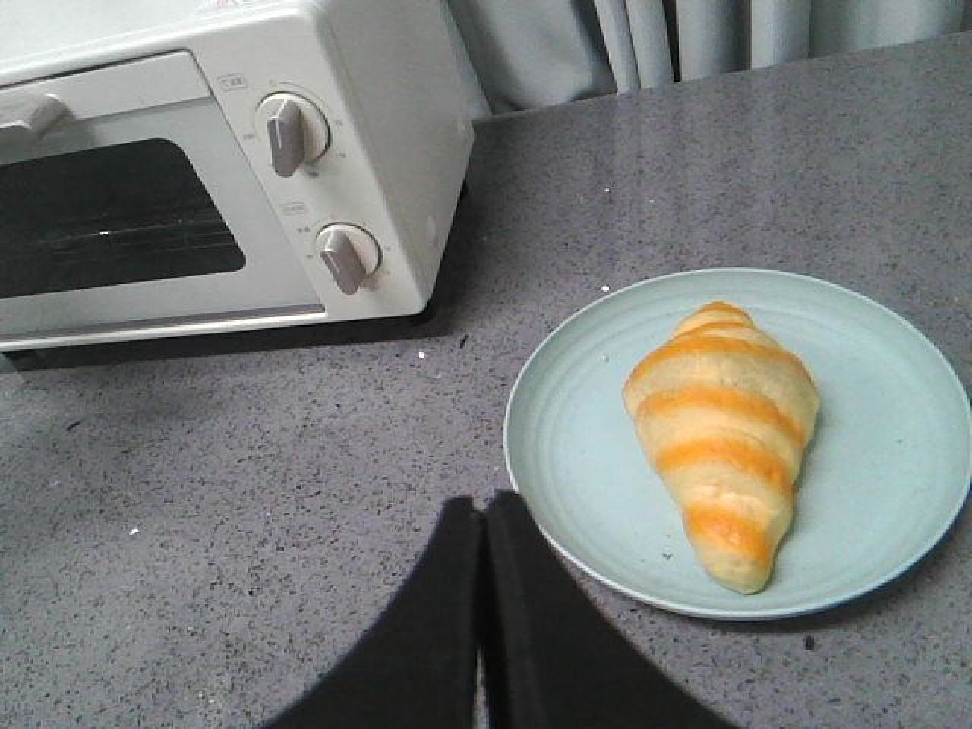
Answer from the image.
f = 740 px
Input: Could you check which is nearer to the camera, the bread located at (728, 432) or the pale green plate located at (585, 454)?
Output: the bread
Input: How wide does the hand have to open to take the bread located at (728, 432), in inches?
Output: 3.0 inches
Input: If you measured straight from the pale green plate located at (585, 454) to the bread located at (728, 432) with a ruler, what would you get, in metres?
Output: 0.079 metres
